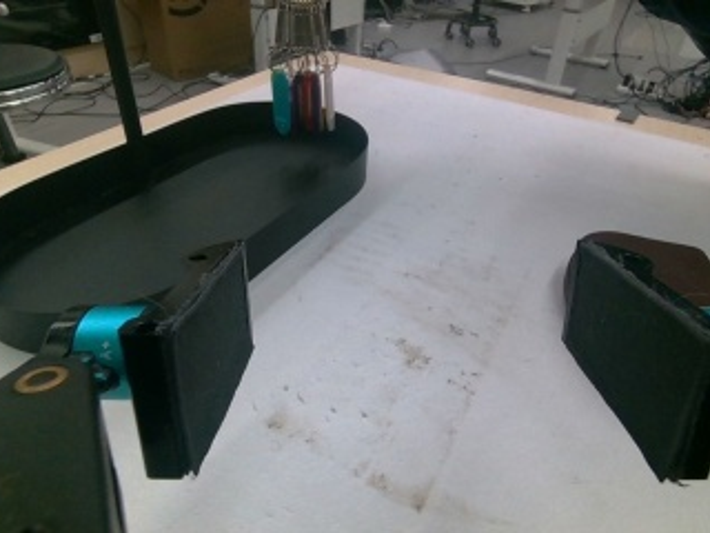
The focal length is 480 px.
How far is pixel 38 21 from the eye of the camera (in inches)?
90.59

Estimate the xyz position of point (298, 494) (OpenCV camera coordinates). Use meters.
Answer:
(-0.022, 0.088, 0.187)

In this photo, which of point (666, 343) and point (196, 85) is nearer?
point (666, 343)

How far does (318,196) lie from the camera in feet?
1.048

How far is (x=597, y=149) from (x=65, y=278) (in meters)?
0.452

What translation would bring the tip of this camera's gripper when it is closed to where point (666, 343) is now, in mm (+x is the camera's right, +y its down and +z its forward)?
(35, 4, -42)

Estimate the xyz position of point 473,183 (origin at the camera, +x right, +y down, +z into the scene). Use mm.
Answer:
(97, -68, 391)

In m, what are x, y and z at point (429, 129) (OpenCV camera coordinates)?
(0.074, -0.136, 0.477)

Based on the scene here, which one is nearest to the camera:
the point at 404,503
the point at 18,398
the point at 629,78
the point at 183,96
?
the point at 18,398

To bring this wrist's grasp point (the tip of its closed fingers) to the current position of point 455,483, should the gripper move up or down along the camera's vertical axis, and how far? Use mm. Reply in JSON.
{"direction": "down", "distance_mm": 80}

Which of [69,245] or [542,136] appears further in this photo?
[542,136]

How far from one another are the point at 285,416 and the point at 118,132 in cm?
39.3

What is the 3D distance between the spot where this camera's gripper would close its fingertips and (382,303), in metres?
0.162

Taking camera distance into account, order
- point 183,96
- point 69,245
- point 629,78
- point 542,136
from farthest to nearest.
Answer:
point 629,78 > point 183,96 > point 542,136 > point 69,245

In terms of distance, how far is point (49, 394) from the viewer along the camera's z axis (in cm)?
6.3

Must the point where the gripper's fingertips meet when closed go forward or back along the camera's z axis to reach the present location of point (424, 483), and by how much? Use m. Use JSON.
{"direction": "forward", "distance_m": 0.079}

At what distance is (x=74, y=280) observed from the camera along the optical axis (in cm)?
28.1

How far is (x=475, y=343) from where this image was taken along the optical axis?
0.252m

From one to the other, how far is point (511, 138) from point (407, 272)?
9.54 inches

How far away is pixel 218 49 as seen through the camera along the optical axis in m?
2.508

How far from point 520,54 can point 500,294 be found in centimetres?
334.2

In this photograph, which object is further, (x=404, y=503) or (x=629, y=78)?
(x=629, y=78)

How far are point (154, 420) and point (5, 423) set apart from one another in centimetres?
2.0

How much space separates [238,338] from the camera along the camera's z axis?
0.102 meters

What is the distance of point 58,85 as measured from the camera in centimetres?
98.6

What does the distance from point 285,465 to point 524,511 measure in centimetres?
9.6

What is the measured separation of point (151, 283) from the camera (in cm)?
28.2
